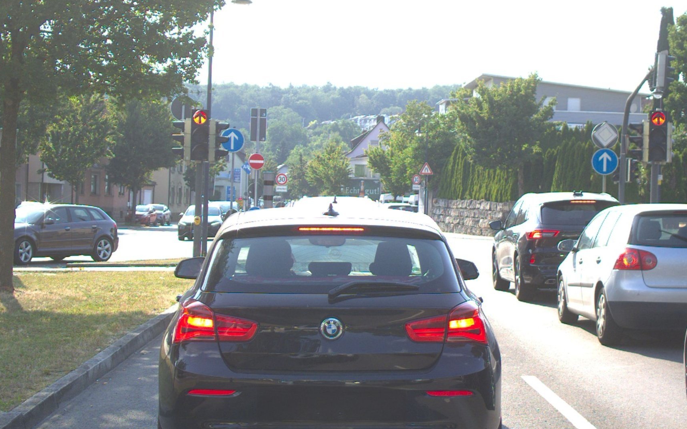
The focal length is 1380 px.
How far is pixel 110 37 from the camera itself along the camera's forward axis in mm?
17603

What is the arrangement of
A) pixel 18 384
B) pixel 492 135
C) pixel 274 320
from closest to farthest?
pixel 274 320 < pixel 18 384 < pixel 492 135

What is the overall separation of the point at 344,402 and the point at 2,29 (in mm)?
13023

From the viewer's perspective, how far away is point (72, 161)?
77229mm

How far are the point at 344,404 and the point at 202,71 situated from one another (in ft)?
41.1

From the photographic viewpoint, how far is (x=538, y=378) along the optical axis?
11557 millimetres

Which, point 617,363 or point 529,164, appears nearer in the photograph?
point 617,363

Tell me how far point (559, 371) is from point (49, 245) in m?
21.6

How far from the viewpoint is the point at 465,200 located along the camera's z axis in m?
80.0

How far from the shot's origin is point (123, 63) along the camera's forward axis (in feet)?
58.5

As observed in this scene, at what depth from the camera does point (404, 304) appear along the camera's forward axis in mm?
6525

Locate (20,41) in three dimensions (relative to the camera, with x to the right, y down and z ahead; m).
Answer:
(-4.65, -2.48, 19.80)

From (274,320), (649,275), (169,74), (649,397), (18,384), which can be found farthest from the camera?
(169,74)

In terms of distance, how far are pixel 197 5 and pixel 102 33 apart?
80.5 inches

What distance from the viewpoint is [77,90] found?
1808 cm

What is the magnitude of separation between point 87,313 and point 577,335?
5.66 meters

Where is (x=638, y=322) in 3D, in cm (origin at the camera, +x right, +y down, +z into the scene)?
(292, 106, 1363)

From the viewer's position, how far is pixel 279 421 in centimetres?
620

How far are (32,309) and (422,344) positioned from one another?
1077 cm

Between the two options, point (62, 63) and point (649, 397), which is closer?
point (649, 397)

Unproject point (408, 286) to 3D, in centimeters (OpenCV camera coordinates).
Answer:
(33, 37, 702)

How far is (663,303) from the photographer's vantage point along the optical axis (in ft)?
44.4

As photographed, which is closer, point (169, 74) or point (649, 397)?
point (649, 397)
